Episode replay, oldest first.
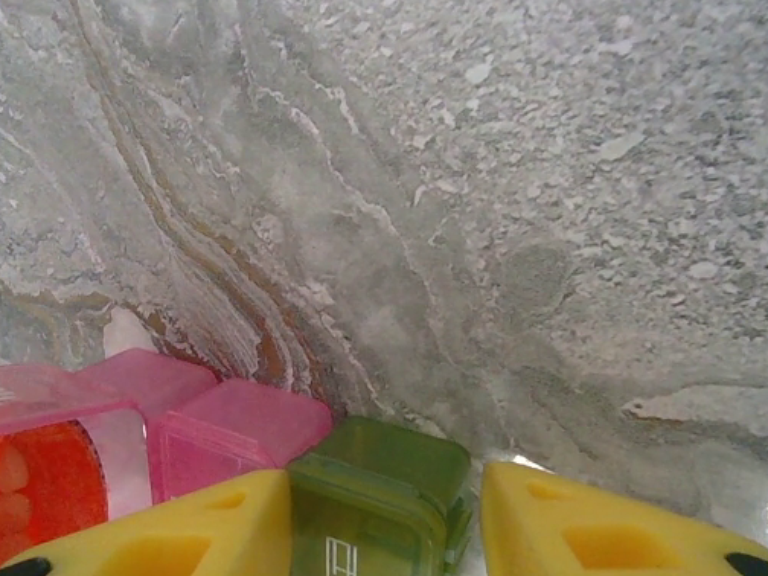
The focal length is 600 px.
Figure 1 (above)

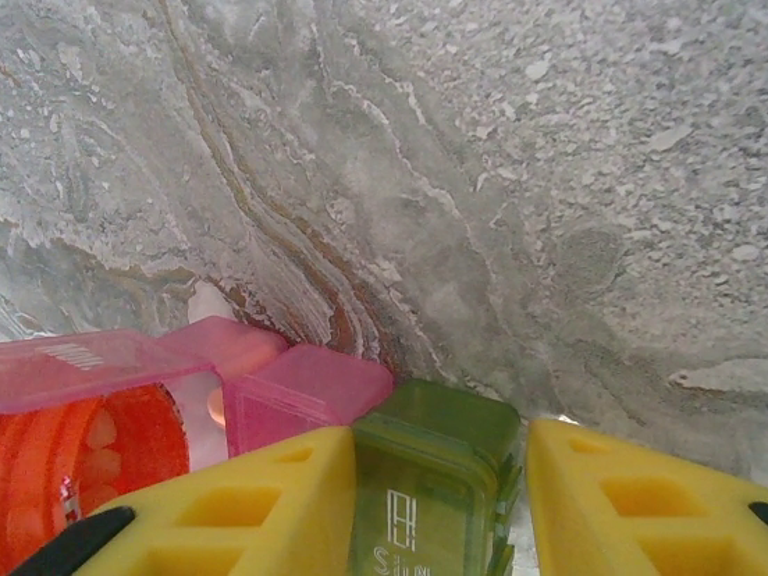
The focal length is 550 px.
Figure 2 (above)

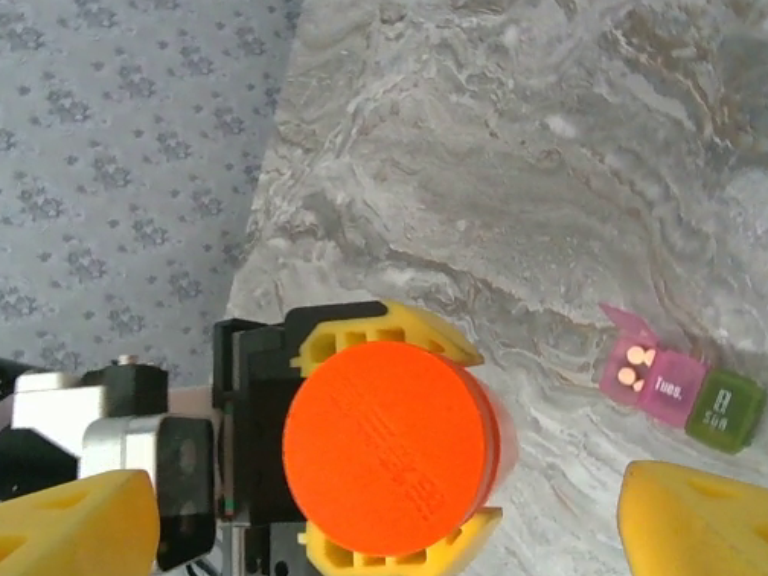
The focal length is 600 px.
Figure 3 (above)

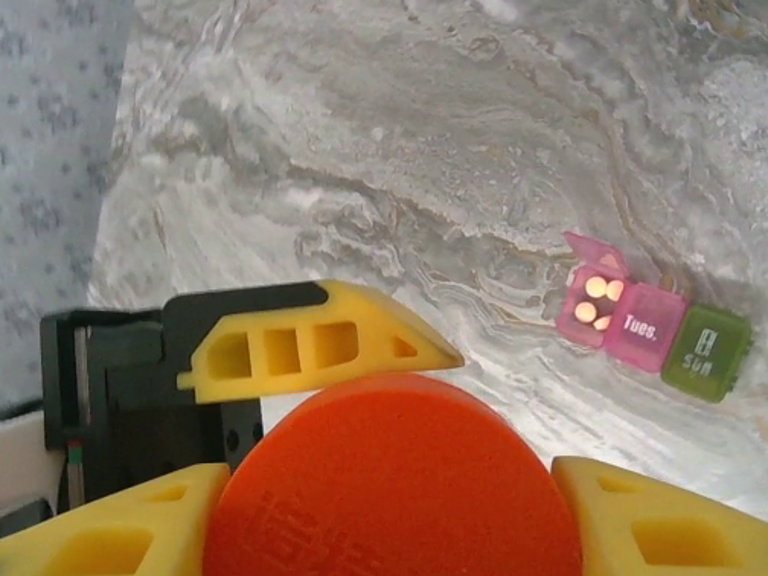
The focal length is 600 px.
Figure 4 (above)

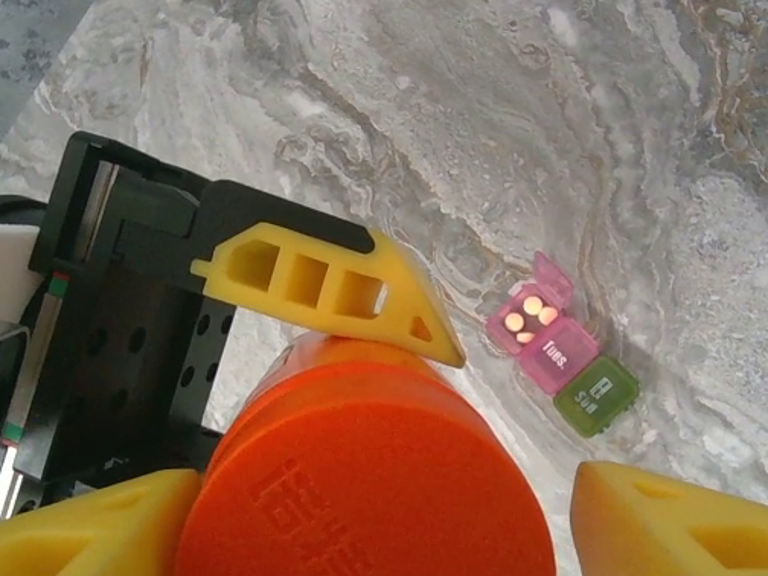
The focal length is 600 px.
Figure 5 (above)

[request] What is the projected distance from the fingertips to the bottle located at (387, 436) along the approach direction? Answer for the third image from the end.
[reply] The gripper's remaining advance to be level with the bottle located at (387, 436) is 4.0 cm.
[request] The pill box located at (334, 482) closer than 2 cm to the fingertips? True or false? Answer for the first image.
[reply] true
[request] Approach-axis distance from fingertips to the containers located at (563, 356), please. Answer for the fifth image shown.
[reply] The forward distance from the fingertips along the gripper's pointing direction to the containers located at (563, 356) is 20.8 cm.
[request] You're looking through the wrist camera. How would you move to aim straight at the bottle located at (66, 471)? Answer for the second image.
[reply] Lining up the fingers on the bottle located at (66, 471) means moving them 6.4 cm to the left and 0.2 cm down.
